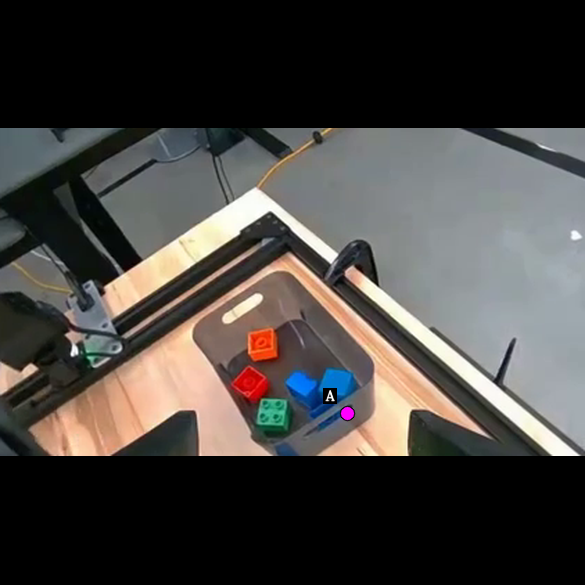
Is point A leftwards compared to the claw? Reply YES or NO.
NO
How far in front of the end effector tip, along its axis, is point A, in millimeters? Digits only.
310
